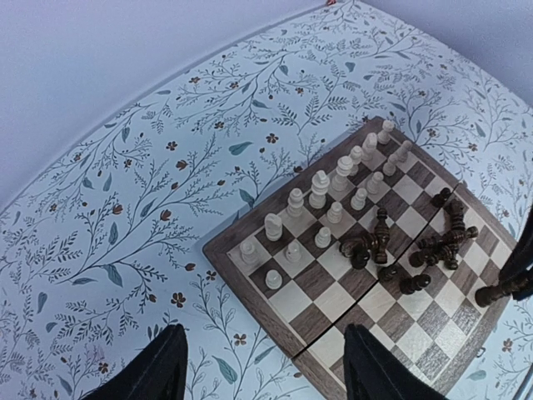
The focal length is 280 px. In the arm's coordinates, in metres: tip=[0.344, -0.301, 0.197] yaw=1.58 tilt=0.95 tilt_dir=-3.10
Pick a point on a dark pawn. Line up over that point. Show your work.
Dark pawn: at (415, 283)
Spot straight below the gripper: (274, 339)
Gap right in the picture ≈ 0.128 m
Gap up in the picture ≈ 0.040 m
Picture right, in the arm's axes = (cos(yaw), sin(yaw)) = (cos(1.58), sin(1.58)) = (-0.009, 1.000)
Picture up, in the arm's axes = (-sin(yaw), cos(yaw)) = (-1.000, -0.009)
Move = gap right × picture right + gap up × picture up = 0.128 × (-0.009, 1.000) + 0.040 × (-1.000, -0.009) = (-0.041, 0.128) m
Target = tip + move = (0.344, -0.301) + (-0.041, 0.128) = (0.303, -0.173) m
Length of the move = √((-0.041)² + 0.128²) = 0.134 m
Lined up already (within 0.02 m)? 0.134 ≥ 0.02, so no
